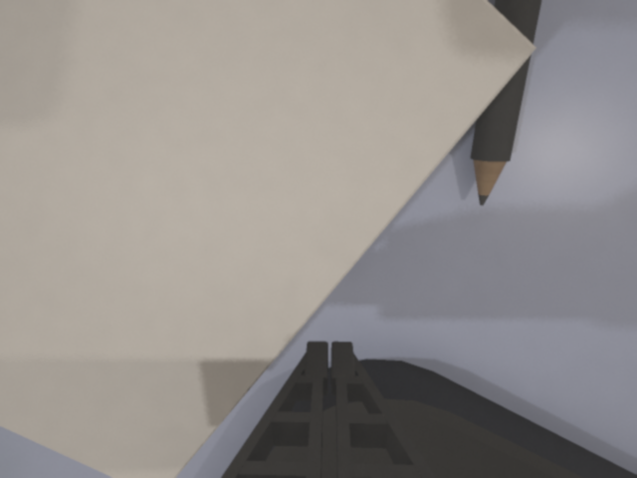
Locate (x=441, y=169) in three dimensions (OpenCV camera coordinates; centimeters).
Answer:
(4.8, -2.7, 13.6)

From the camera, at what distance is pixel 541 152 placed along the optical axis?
133 millimetres

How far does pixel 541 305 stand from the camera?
0.513 feet

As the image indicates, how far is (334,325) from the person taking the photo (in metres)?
0.16

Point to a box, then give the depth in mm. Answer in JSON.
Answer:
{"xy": [204, 194], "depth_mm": 80}

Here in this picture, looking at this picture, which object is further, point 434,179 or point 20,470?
point 20,470

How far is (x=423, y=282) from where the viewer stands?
15.3 centimetres

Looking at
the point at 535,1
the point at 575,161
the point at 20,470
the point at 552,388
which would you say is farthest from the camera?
the point at 20,470

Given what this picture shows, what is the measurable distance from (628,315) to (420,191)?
113 mm

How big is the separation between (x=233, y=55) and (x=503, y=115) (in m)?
0.09

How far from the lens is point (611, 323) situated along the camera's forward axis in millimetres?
159

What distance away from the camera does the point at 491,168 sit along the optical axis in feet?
0.41

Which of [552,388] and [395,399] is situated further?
[552,388]

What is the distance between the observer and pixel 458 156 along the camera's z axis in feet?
0.44

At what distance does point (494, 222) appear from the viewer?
0.14 metres

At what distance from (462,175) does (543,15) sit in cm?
5.7

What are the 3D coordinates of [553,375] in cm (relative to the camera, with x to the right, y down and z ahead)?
(11.4, 6.6, 17.0)

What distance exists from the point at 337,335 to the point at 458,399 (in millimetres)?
61
